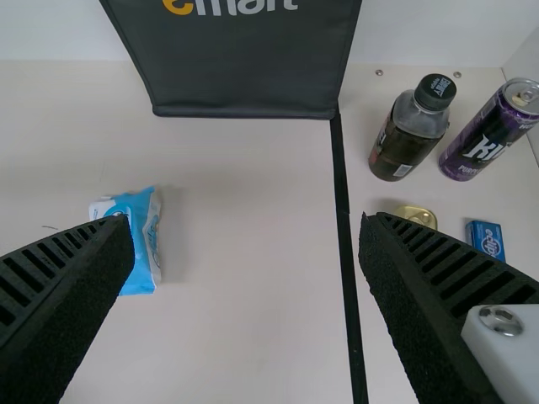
### Picture this frame reflected across its vertical center line. On which side of the wet wipes pack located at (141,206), right or left, does the black strip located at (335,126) land?
left

### To get the wet wipes pack sliding toward the bottle located at (416,124), which side of it do I hit, right or left, camera view?
left

### When the bottle located at (416,124) is dragged toward the photo's centre, which side of it trails, right or left?
right

### If rows were numbered upward starting from the bottom edge, which of the bottle located at (416,124) or the wet wipes pack would be in a lower-numbered row?
the wet wipes pack

